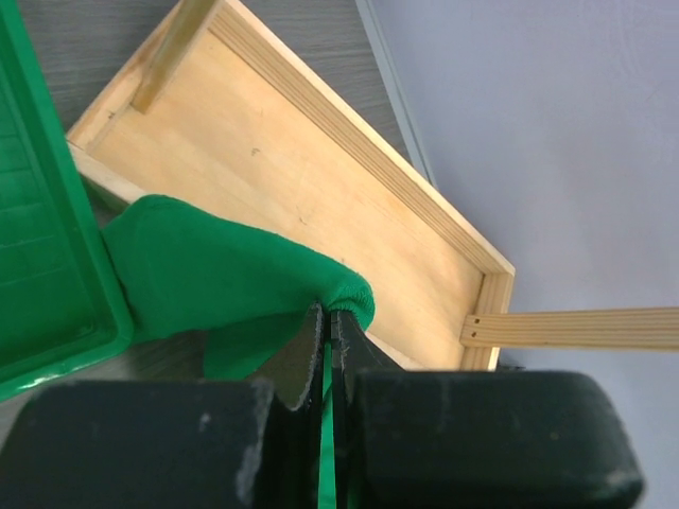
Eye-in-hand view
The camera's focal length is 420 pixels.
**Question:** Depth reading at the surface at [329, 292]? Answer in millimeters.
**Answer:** 149 millimetres

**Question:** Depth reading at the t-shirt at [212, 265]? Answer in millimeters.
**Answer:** 192 millimetres

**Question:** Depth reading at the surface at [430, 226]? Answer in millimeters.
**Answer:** 612 millimetres

